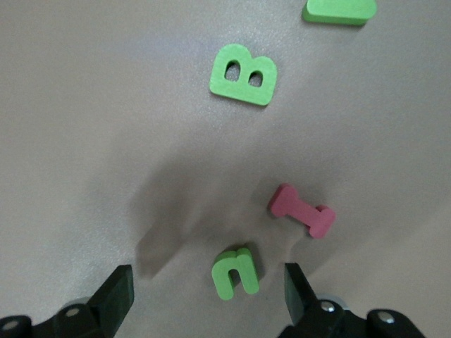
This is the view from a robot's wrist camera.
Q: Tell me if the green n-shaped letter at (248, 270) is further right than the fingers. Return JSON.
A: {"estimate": true}
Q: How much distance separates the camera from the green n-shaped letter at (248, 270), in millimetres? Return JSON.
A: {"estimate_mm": 145}
